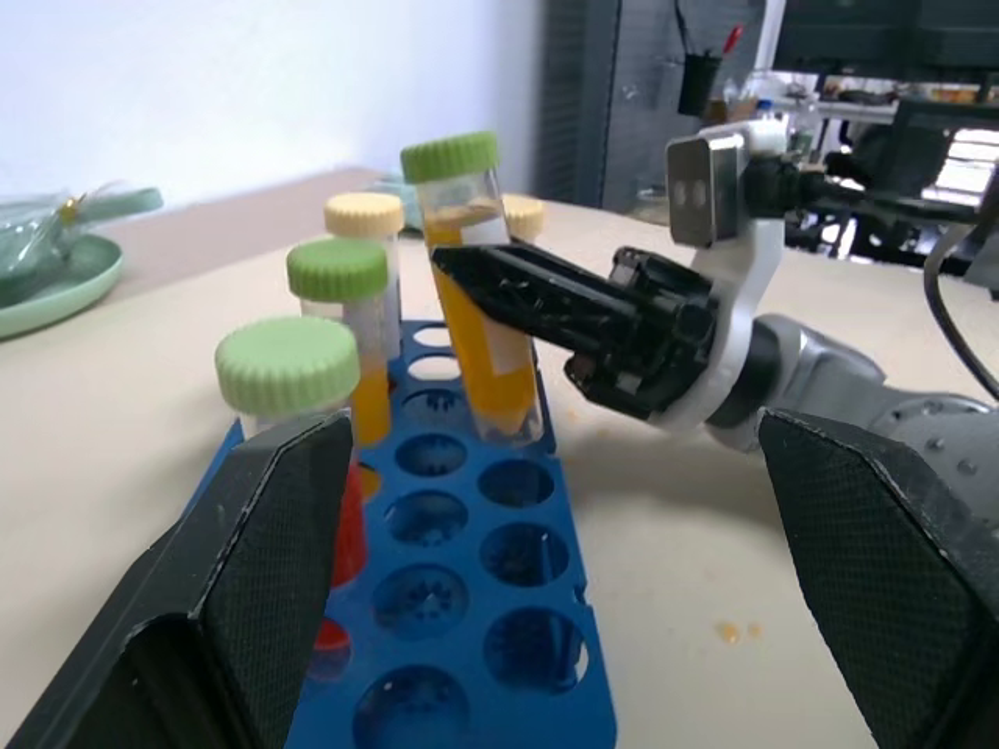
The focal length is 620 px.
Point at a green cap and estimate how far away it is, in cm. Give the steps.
Pixel: (283, 365)
Opposite edges: (219, 379), (356, 352)
Size in the image = sqrt((356 - 219)^2 + (379 - 352)^2) = 140 px
Physical size: about 3.2 cm
Distance = focal length * physical size / size in the image = 620 * 3.2 / 140 = 14.2 cm
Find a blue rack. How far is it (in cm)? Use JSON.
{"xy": [465, 617], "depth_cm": 16.8}
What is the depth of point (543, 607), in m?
0.172
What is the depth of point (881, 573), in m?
0.070
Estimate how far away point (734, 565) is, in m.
0.245
